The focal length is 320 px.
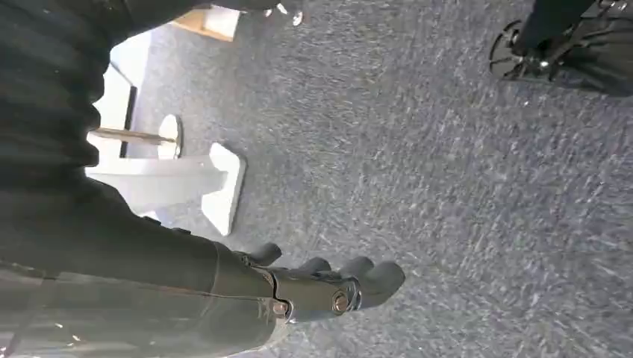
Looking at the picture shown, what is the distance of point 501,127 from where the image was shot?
1.562 feet

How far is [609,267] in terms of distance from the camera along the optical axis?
15.08 inches

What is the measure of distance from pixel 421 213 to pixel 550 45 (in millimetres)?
309

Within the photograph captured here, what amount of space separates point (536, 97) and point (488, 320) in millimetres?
334

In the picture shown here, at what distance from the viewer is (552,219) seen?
1.399 ft

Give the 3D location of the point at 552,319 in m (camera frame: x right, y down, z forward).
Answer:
(0.313, 0.184, 0.426)

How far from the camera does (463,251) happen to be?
52.0 centimetres

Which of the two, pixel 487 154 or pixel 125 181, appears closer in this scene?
pixel 487 154

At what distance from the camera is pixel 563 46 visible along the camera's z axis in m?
0.38

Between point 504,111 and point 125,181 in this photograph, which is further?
point 125,181

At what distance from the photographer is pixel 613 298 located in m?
0.38

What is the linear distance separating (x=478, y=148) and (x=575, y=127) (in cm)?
12.4

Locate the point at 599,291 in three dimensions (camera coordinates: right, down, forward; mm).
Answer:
(344, 135, 390)

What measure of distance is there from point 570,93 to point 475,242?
9.54 inches

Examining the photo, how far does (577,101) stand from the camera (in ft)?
1.34

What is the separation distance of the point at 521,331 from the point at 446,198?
217mm

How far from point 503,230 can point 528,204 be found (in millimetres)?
51

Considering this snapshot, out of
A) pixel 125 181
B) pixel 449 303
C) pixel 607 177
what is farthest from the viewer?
pixel 125 181

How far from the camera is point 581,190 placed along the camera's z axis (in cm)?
40.3

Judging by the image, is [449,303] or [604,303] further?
[449,303]

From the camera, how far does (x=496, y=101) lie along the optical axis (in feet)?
1.58

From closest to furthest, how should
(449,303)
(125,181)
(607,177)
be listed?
(607,177) → (449,303) → (125,181)

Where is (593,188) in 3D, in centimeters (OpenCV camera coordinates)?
(34.1, 0.8, 39.5)
